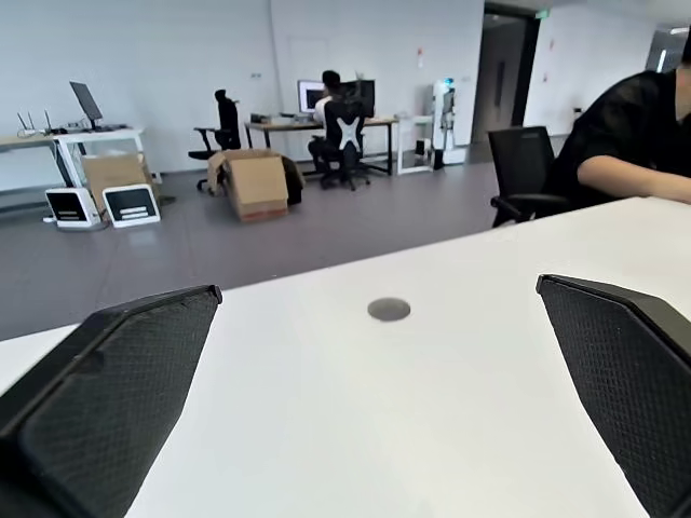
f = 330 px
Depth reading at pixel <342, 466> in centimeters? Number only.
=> 23.7
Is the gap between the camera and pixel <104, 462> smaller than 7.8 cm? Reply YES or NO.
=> YES
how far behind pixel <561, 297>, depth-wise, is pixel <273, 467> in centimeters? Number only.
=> 14.8
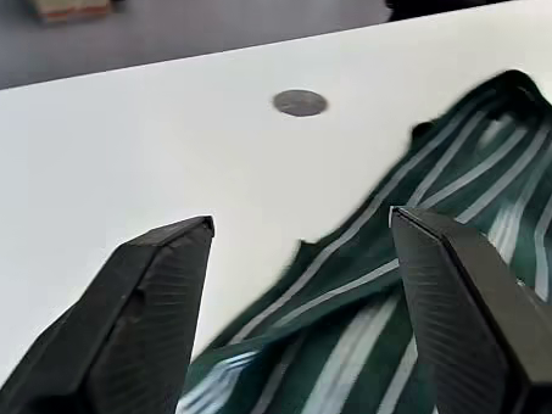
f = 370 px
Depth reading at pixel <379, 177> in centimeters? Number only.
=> 31.0
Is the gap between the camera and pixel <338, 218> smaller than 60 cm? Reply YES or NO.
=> YES
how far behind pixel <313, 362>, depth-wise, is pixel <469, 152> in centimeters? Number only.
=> 15.3
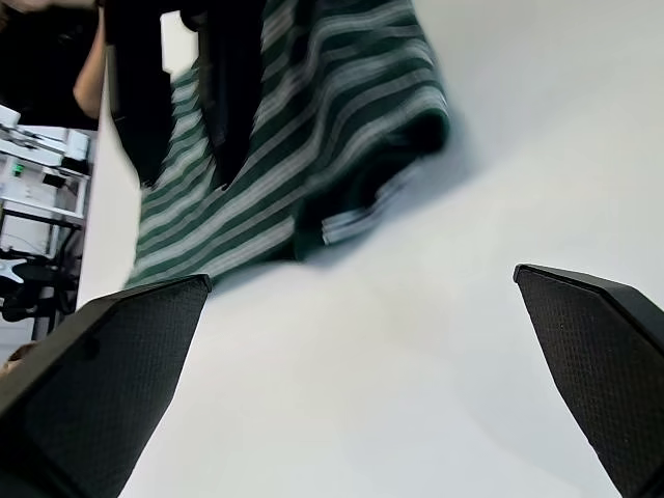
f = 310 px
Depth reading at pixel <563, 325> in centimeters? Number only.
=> 7.9
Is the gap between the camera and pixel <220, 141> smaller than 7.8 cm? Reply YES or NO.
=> NO
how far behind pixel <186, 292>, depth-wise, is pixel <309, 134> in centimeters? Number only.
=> 11.9
